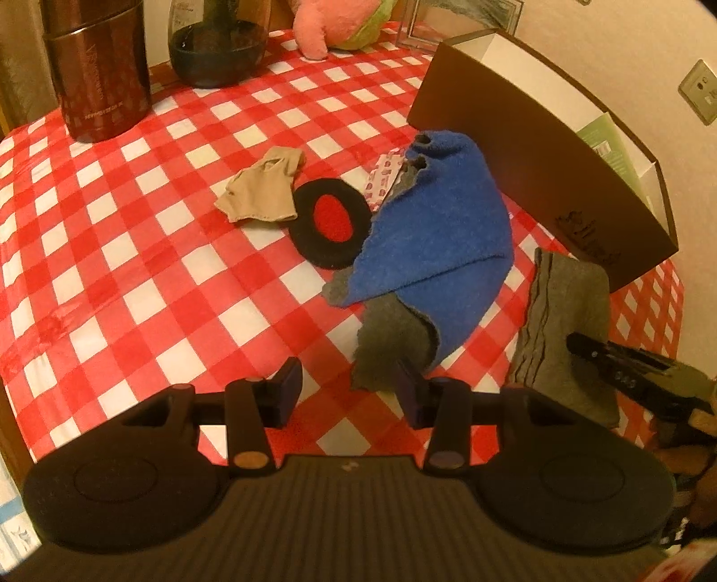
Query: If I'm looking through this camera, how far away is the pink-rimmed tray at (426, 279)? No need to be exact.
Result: I can't see the pink-rimmed tray here.
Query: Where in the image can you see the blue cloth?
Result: (439, 223)
